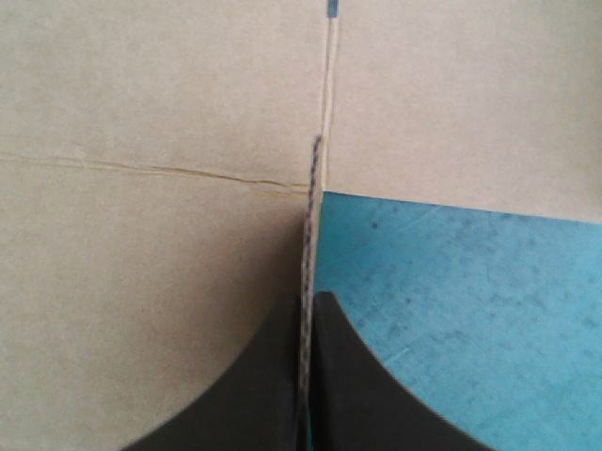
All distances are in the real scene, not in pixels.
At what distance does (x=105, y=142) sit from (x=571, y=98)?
168mm

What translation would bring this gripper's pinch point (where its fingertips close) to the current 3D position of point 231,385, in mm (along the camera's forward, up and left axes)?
(-46, 2, 13)

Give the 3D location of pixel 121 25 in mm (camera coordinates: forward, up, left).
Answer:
(167, 63, 63)

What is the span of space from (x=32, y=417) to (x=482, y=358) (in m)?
0.177

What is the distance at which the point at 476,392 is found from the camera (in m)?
0.181

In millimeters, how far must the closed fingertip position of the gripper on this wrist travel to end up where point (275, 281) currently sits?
56

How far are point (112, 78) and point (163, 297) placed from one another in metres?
0.084

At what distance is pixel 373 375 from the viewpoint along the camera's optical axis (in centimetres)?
8.1

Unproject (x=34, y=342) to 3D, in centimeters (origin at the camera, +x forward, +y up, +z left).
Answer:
(18.0, -5.4, 10.2)

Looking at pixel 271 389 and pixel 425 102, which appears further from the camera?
pixel 425 102

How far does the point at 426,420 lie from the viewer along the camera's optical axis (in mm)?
67

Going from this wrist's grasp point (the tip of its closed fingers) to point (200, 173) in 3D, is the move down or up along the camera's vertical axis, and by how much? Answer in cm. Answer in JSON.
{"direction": "up", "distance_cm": 4.3}

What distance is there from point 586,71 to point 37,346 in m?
0.226

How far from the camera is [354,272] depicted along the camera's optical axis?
0.177 metres

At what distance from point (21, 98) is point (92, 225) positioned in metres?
0.052

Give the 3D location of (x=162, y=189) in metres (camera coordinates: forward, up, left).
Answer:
(0.174, 0.005, 0.052)

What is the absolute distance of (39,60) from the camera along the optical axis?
169 millimetres

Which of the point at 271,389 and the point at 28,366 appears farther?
the point at 28,366

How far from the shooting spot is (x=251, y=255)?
0.580 ft

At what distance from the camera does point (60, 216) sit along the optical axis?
0.574 feet

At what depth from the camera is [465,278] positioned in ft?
0.577

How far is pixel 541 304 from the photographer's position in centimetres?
17.6

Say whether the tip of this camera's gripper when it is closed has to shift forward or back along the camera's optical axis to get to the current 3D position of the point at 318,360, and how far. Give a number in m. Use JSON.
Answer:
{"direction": "back", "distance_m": 0.032}

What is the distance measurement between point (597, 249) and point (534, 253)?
0.89 inches
